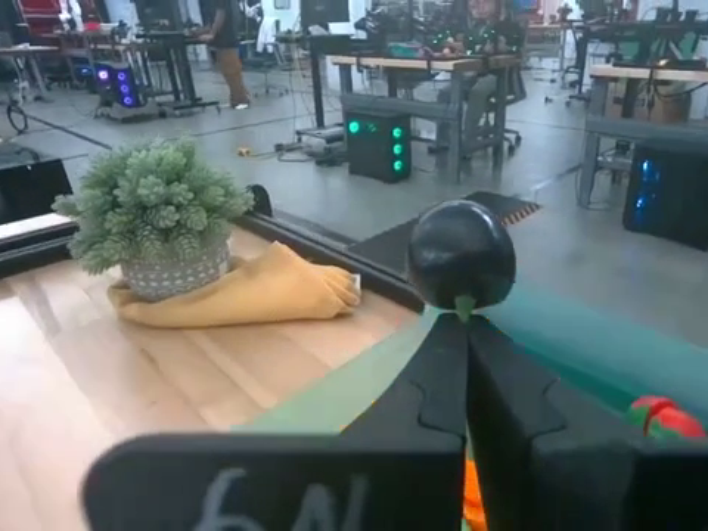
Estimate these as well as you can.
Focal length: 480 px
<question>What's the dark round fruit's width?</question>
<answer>About 2.8 cm across.</answer>
